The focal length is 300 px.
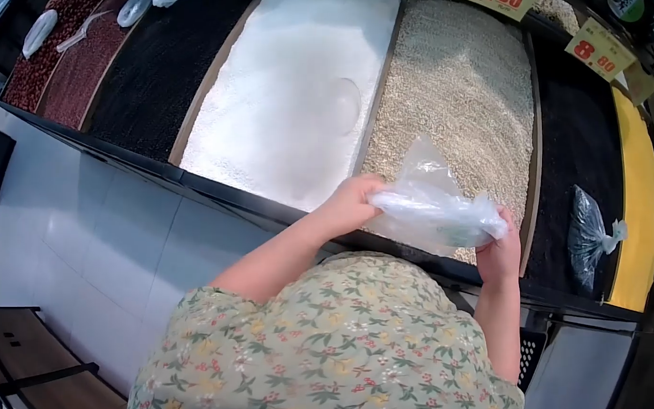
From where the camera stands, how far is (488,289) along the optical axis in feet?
1.23

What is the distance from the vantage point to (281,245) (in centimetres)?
39.5

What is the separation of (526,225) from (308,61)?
612 millimetres

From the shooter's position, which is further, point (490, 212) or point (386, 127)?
point (386, 127)

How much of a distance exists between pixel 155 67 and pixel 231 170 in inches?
15.77

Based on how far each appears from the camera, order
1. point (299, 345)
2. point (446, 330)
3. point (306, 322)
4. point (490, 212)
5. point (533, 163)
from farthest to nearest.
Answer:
point (533, 163)
point (490, 212)
point (446, 330)
point (306, 322)
point (299, 345)

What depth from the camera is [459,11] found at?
2.016ft

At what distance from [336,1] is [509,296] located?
739 millimetres

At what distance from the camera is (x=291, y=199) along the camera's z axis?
1.944ft

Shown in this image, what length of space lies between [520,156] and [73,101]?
138.0cm

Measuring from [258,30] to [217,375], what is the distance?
0.74m

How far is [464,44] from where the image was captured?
60.7 centimetres

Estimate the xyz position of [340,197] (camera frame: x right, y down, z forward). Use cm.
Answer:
(1.9, -1.0, 40.7)

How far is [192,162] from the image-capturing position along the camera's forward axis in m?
0.61

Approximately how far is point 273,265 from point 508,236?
337 millimetres

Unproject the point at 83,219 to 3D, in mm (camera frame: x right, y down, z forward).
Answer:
(-1802, 139, 1627)

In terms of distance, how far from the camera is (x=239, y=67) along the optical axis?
636 millimetres

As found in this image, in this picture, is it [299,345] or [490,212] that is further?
[490,212]

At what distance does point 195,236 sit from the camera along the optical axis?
1.42 m

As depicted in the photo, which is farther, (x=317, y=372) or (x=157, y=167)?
(x=157, y=167)

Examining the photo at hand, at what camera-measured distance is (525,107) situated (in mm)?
597

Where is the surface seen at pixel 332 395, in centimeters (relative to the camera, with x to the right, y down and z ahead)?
(0.7, 13.4, 17.5)

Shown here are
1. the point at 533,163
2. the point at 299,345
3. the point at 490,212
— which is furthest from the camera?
the point at 533,163
